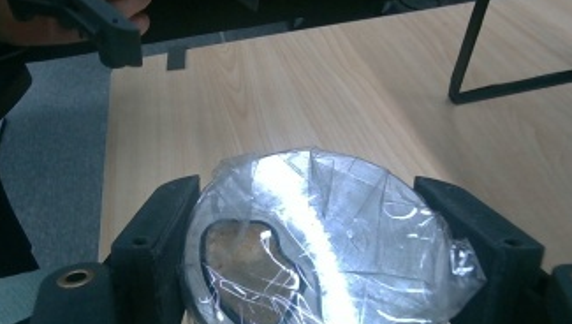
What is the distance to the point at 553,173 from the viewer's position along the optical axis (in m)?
0.338

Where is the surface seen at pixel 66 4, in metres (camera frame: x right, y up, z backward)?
(-0.121, 0.086, -0.209)

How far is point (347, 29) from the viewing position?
52.1cm

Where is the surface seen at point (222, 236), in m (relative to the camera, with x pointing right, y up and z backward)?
(-0.013, -0.016, -0.079)

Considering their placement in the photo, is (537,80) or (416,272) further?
(537,80)

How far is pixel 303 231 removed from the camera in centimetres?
7.9

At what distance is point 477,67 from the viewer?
17.37 inches

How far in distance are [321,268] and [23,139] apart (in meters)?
1.610

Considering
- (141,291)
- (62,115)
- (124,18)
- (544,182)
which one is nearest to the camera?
(141,291)

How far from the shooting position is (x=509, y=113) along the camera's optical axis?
0.391m

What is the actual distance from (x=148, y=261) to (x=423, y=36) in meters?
0.506

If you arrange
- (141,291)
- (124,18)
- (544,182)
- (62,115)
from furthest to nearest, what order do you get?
(62,115) > (544,182) > (124,18) > (141,291)

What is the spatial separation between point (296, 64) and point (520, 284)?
1.393ft

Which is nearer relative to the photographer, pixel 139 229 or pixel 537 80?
pixel 139 229

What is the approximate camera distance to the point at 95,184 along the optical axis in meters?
1.183

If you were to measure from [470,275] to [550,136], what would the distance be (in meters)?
0.364

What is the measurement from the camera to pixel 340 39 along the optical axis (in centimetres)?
50.4

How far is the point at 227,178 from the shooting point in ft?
0.292

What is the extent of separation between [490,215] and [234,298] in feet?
0.183

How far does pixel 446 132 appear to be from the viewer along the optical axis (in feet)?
1.236

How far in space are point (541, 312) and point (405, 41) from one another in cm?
47.1

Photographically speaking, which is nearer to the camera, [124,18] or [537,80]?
[124,18]

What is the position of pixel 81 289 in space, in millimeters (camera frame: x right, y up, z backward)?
(-33, -21, -60)
